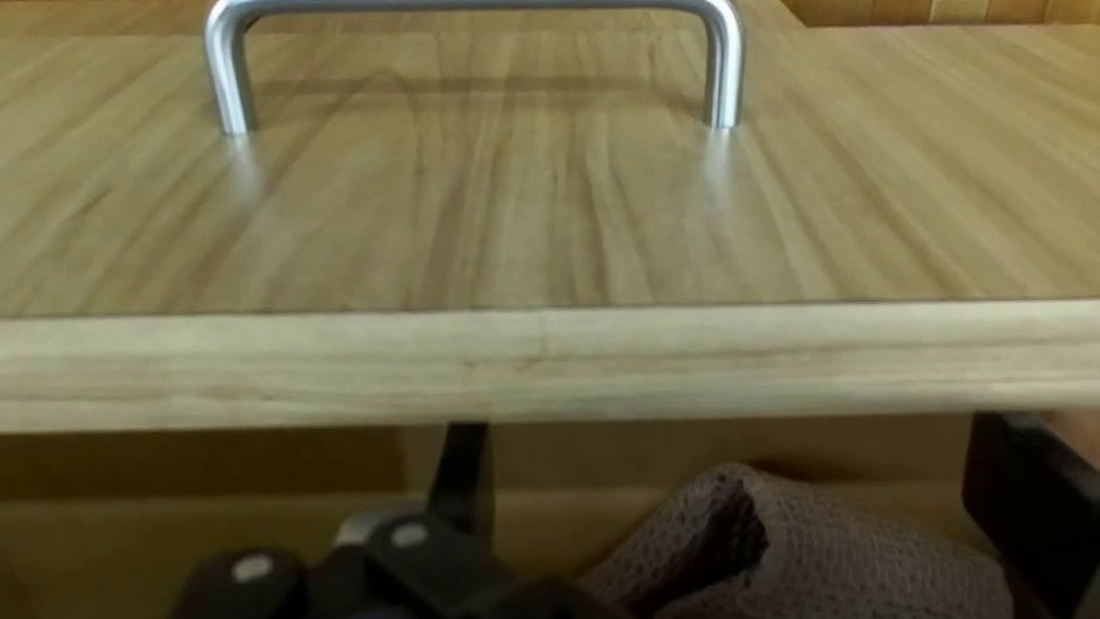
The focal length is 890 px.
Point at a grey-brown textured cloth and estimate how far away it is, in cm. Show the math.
Position in the image: (754, 555)
Opposite edges: (616, 550), (977, 551)
Span in pixels = √((977 − 616)² + (551 − 550)²) = 361 px
Real span ≈ 12.2 cm
Depth = focal length × real span / span in pixels = 890 × 12.2 / 361 = 30.1 cm
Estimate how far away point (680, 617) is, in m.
0.29
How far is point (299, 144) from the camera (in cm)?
17.7
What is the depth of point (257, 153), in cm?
17.3
